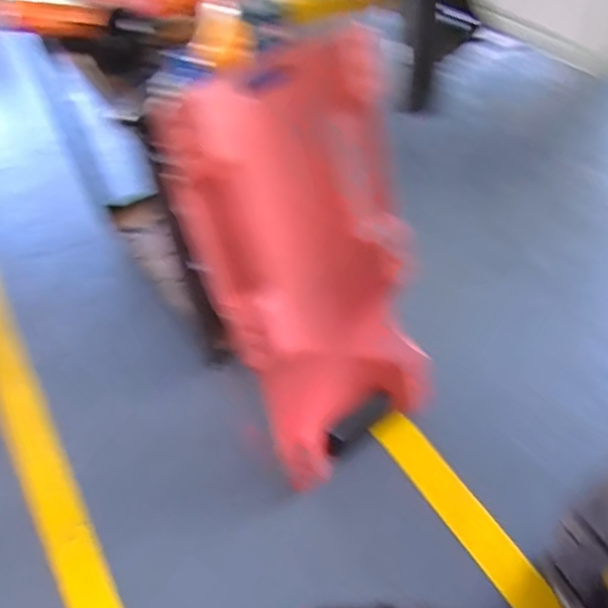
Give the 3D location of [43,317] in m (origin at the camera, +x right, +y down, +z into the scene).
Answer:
(-0.844, 0.044, 1.941)

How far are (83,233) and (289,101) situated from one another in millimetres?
1203

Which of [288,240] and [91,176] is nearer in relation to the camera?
[288,240]

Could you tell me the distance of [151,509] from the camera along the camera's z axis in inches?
63.41

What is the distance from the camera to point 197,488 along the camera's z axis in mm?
1616

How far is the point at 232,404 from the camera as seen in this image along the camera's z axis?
5.615ft

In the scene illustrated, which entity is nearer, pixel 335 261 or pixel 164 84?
pixel 164 84

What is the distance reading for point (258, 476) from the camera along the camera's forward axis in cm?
161.4

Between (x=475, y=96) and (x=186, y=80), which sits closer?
(x=186, y=80)

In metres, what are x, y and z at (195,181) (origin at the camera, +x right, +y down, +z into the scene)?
(-0.190, -0.214, 1.051)

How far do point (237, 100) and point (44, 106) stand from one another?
1352 millimetres

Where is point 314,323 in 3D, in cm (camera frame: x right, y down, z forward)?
(2.2, 4.2, 127.9)

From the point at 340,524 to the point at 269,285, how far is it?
0.710 metres

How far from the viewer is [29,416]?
1720 mm

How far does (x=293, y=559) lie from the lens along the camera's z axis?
1.529m

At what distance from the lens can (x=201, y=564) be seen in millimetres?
1537

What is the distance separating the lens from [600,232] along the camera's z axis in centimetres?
246.3

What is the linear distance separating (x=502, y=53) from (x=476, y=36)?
0.382 ft

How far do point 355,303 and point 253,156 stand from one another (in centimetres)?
40.1

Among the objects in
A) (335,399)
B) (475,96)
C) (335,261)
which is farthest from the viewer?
(475,96)

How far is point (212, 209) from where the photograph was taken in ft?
3.616

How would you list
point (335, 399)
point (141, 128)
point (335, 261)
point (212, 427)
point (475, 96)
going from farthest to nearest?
point (475, 96)
point (212, 427)
point (335, 399)
point (335, 261)
point (141, 128)

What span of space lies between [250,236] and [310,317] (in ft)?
0.747
